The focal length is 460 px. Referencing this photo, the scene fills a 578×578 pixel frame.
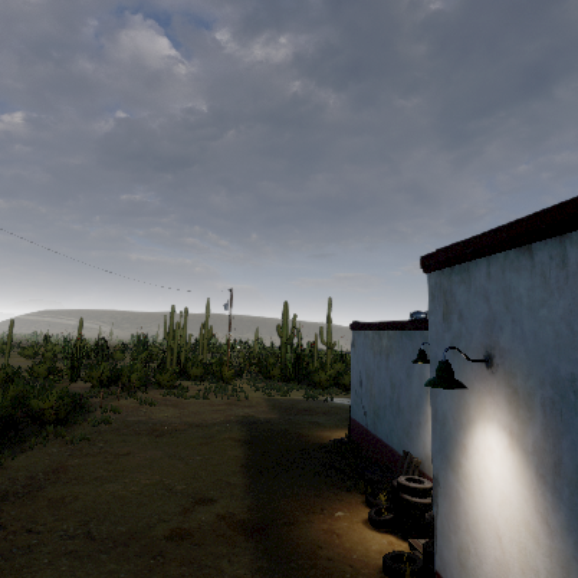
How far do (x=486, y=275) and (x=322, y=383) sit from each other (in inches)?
1364

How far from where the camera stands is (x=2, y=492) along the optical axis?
10935mm

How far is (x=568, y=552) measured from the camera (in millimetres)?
4341

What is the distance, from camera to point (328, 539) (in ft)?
30.6

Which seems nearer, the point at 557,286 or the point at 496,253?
the point at 557,286

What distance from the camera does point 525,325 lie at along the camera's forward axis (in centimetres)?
488

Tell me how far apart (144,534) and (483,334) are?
7202 millimetres

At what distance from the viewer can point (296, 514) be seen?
34.7ft

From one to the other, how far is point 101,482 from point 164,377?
20.7 metres

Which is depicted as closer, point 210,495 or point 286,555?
point 286,555

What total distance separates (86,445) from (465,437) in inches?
540

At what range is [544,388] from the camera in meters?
4.61

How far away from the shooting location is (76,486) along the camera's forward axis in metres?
11.3

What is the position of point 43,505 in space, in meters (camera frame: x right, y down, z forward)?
(-5.34, 4.62, 10.12)

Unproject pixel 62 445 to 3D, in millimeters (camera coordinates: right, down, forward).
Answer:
(-7734, 5206, 15680)

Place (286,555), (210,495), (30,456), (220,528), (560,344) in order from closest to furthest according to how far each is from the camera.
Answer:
(560,344)
(286,555)
(220,528)
(210,495)
(30,456)

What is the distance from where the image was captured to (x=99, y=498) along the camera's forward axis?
10627mm

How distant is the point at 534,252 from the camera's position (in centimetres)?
473

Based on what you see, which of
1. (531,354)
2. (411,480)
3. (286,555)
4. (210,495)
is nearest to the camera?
(531,354)

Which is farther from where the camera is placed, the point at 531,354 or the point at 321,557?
the point at 321,557

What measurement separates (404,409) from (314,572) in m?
5.39

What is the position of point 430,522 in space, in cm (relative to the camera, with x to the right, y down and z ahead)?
(237, 395, 867)

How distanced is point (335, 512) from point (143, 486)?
4.59m
